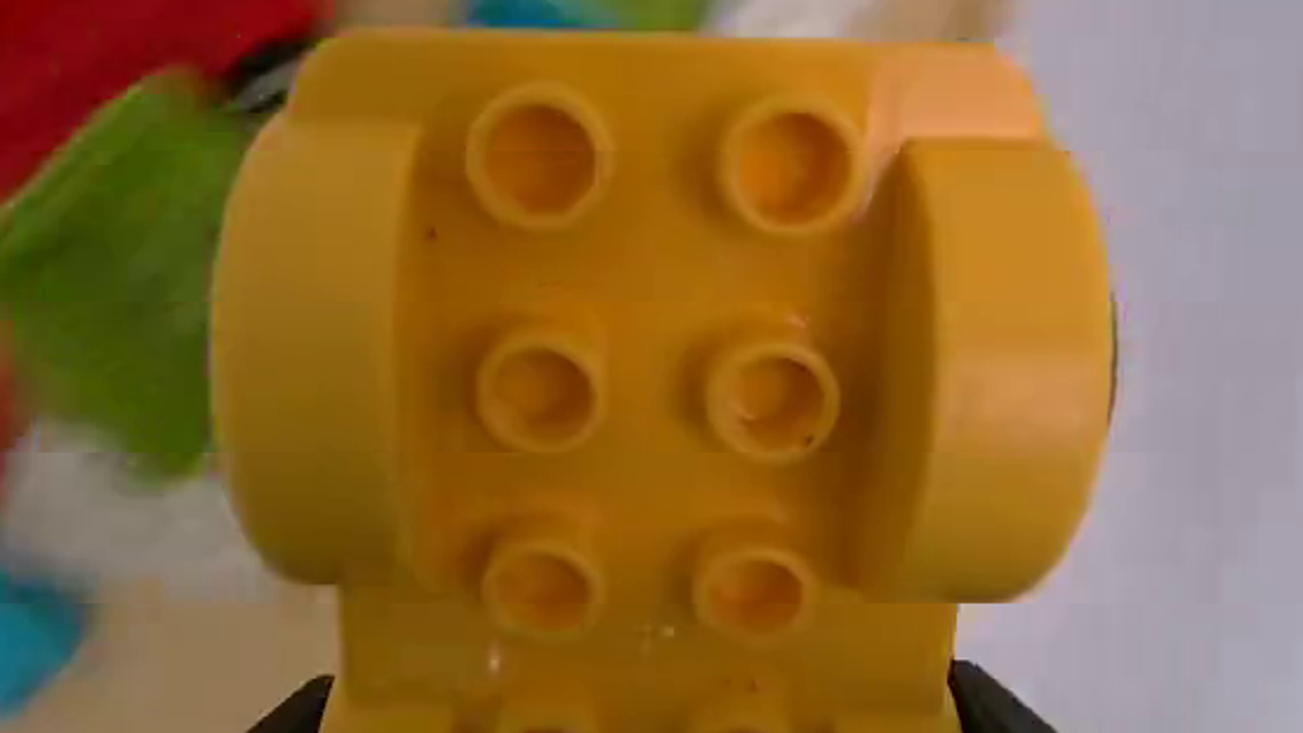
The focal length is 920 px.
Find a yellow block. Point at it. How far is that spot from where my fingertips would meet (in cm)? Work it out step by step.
Where the fingertips would meet: pixel (642, 720), depth ~ 9.5 cm
Yellow block: pixel (656, 366), depth ~ 6.7 cm
Forward = object depth - fingertip depth = 6.7 - 9.5 = -2.8 cm
Right of the fingertips ~ 0.1 cm
Down from the fingertips ~ -3.6 cm
Total distance = sqrt(forward**2 + right**2 + down**2) = sqrt((-2.8)**2 + 0.1**2 + (-3.6)**2) = 4.6 cm
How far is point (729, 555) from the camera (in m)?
0.068
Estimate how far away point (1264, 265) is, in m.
0.255
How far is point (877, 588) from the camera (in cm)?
6.8
